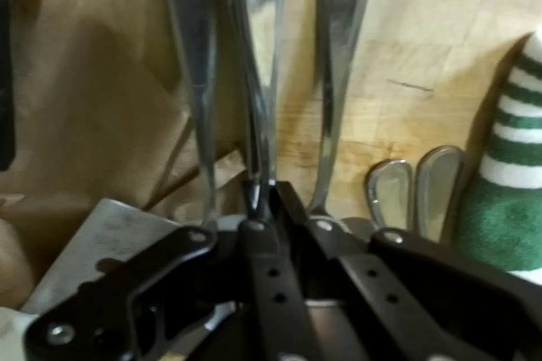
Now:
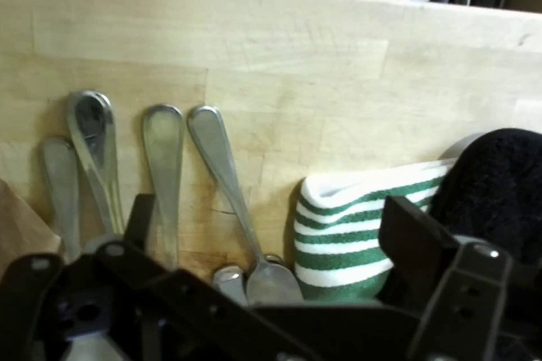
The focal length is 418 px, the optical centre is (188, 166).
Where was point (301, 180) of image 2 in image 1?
[525, 37]
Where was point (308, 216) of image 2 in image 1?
[534, 89]
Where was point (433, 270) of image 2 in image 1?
on the gripper
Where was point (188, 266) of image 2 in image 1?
[339, 161]
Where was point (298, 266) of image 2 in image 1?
[489, 161]
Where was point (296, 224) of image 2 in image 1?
[507, 101]
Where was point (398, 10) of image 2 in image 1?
out of view
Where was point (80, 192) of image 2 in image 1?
[216, 49]
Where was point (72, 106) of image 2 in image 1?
out of view
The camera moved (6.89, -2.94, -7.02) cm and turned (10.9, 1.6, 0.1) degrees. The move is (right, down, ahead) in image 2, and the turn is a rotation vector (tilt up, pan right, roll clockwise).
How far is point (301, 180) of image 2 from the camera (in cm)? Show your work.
Same point in image 1: (525, 37)
Lens distortion: small
Corrected for the turn = (525, 37) rotated by (-10.9, -1.6, -0.1) degrees = (494, 121)
Parallax in x = 494 - 301 = 193 px
Pixels from centre = 494 - 188 = 306 px
Depth = (focal length · move right - pixels from centre · move ahead) / parallax = (418 · 6.89 - 306 · (-7.02)) / 193 = (2880.02 - (-2148.12)) / 193 = 5028.14 / 193 = 26.1 cm
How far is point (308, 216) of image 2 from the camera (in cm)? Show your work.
Same point in image 1: (534, 89)
Lens distortion: small
Corrected for the turn = (534, 89) rotated by (-10.9, -1.6, -0.1) degrees = (509, 170)
Parallax in x = 509 - 308 = 201 px
Pixels from centre = 509 - 188 = 321 px
Depth = (focal length · move right - pixels from centre · move ahead) / parallax = (418 · 6.89 - 321 · (-7.02)) / 201 = (2880.02 - (-2253.42)) / 201 = 5133.44 / 201 = 25.5 cm
